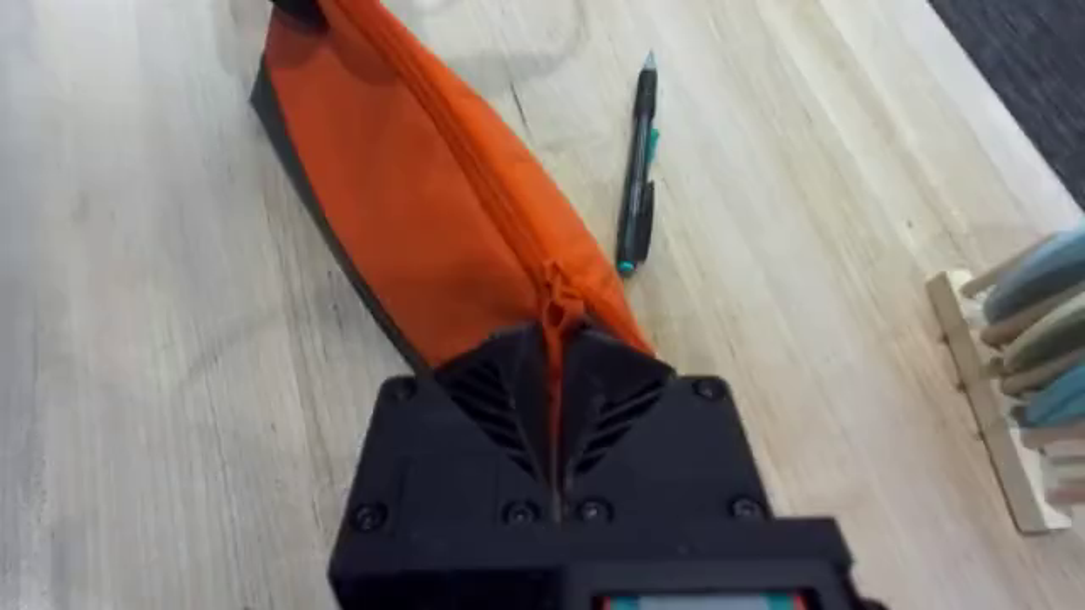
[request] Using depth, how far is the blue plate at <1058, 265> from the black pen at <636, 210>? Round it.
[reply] 0.18 meters
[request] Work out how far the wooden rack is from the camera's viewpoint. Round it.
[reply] 0.28 meters
